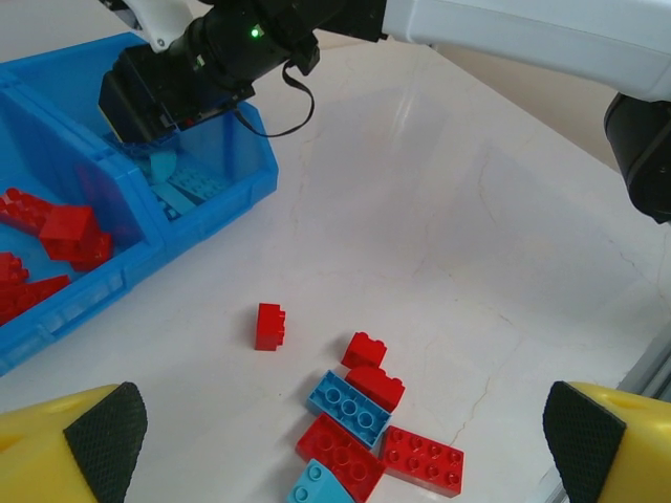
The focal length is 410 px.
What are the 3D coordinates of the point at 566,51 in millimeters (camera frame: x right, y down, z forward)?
(135, -117, 239)

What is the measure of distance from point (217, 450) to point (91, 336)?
0.15m

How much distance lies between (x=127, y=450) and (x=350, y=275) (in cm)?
36.7

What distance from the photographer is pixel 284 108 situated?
633mm

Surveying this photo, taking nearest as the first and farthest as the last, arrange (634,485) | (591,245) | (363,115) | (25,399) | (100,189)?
1. (634,485)
2. (25,399)
3. (100,189)
4. (591,245)
5. (363,115)

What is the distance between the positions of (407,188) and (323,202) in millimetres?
126

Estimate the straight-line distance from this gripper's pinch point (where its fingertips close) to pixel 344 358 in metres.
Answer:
0.29

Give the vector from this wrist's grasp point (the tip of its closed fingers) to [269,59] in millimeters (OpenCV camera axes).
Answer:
(-48, -169, 194)

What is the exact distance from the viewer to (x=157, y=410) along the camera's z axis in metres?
0.33

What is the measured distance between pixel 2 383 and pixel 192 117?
256 mm

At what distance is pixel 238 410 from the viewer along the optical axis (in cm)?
33.7

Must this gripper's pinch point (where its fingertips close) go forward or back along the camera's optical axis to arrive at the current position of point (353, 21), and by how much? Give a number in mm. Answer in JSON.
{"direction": "forward", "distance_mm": 155}

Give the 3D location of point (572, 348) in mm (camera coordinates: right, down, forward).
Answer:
(255, 105, 440)

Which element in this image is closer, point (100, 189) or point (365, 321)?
point (100, 189)

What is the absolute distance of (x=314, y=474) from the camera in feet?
0.94

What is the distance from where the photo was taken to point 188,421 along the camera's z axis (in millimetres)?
325

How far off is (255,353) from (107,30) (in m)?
0.49

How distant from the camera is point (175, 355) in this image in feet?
1.17

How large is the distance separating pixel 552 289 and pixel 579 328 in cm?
5.3

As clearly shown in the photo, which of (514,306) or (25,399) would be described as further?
(514,306)

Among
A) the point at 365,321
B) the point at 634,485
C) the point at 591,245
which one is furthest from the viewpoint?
the point at 591,245

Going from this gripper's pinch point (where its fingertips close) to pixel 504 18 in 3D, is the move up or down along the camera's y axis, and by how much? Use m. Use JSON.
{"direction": "up", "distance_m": 0.169}

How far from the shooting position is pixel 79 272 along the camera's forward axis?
384mm

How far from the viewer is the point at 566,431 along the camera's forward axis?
0.09 metres

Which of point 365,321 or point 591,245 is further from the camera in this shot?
point 591,245

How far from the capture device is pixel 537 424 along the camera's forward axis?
0.38 m

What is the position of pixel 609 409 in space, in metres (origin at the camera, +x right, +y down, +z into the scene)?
(0.050, 0.029, 0.074)
